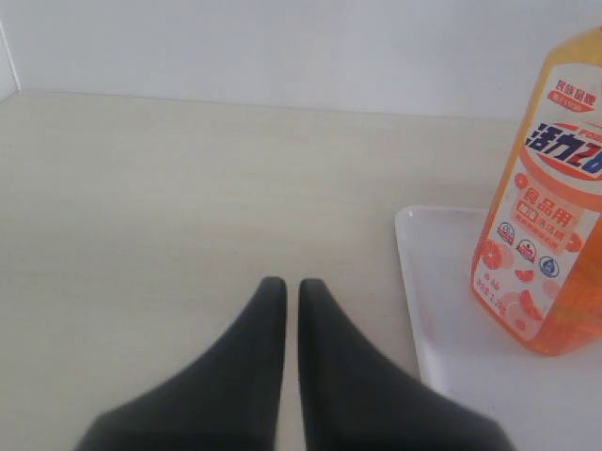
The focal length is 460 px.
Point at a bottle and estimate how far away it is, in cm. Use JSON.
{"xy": [536, 279], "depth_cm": 29.5}
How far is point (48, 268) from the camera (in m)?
0.39
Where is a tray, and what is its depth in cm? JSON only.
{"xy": [544, 399], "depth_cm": 29.8}
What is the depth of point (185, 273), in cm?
38.8
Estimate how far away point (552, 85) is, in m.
0.27
